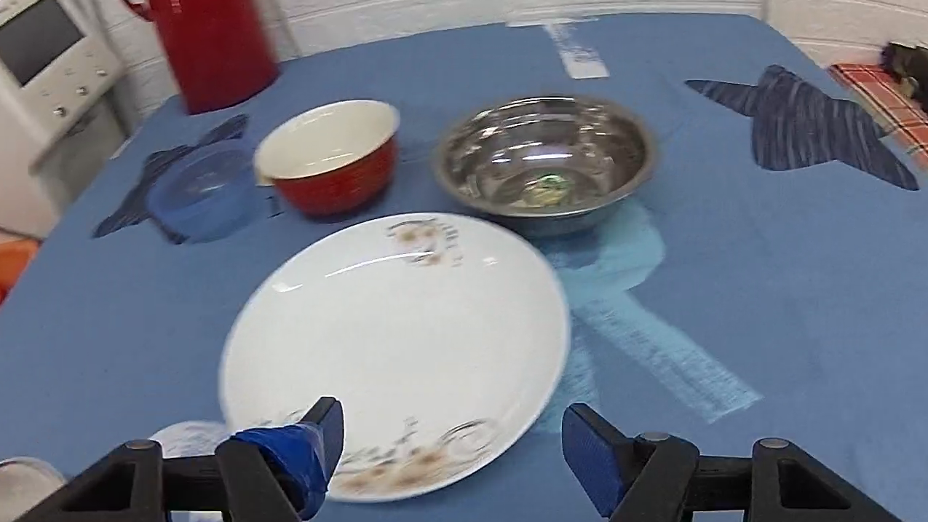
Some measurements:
Query: How wide is the red bowl at (339, 175), for grasping purposes (cm)? Use a full sentence.
Result: The red bowl at (339, 175) is approximately 10.2 centimetres in width.
